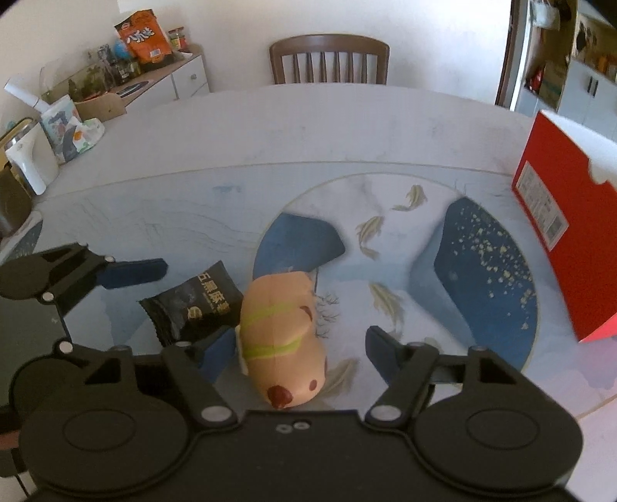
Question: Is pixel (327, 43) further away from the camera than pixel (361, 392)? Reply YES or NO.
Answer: YES

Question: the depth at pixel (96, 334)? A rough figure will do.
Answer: 19 cm

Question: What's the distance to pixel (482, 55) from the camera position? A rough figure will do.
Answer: 79 cm

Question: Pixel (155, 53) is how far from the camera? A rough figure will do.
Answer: 72 cm

